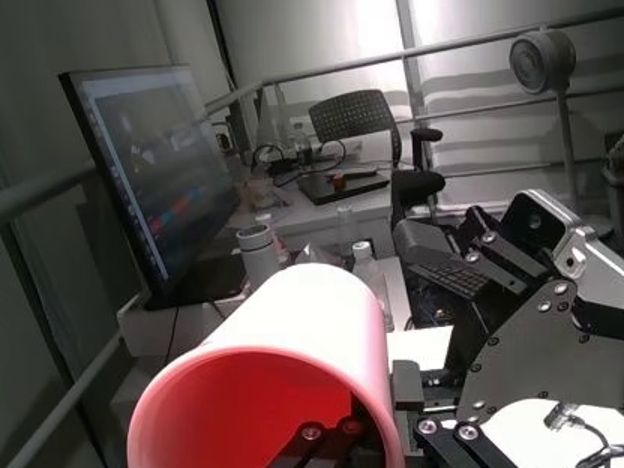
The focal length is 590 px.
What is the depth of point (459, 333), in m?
0.273
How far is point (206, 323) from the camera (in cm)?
111.3
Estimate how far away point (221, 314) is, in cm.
111.1
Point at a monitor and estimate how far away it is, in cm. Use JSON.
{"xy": [143, 122], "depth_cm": 104.1}
